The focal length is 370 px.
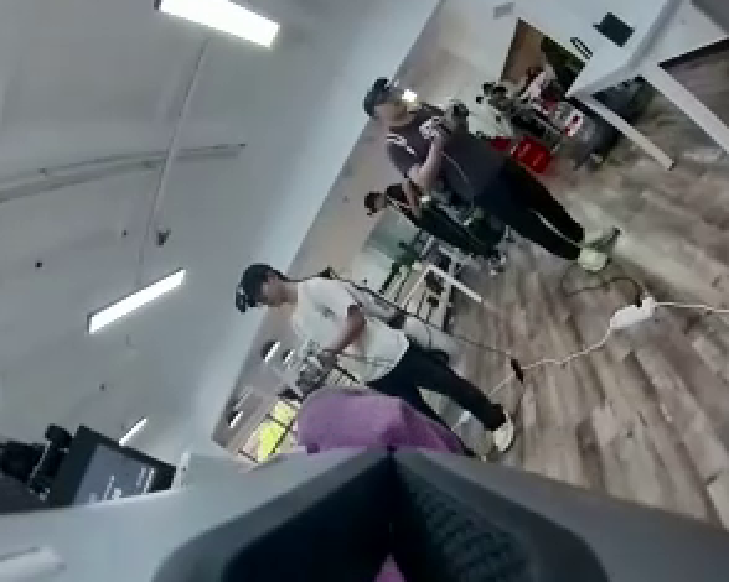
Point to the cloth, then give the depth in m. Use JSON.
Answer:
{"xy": [353, 429], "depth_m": 0.181}

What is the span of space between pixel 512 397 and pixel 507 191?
48.16 inches

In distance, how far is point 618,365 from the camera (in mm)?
1292

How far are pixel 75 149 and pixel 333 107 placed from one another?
2378 millimetres

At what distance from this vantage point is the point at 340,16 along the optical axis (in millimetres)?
3224

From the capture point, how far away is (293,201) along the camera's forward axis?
409.0cm

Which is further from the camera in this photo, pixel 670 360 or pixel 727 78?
pixel 727 78

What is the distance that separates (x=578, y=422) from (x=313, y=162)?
3469 mm

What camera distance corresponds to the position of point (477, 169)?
215.8 centimetres

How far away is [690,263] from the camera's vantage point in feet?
3.856

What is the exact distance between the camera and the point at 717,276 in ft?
3.290

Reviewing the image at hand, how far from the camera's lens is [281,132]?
149.70 inches

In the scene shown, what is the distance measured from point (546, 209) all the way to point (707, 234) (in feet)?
3.611

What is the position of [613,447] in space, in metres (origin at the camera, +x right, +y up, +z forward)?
(0.830, -0.543, 1.074)

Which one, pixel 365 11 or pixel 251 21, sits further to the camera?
pixel 365 11

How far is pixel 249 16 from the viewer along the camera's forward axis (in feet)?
7.060

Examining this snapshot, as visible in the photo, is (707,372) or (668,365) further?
(668,365)

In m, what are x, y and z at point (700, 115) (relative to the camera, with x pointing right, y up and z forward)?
(1.094, 0.572, 0.883)
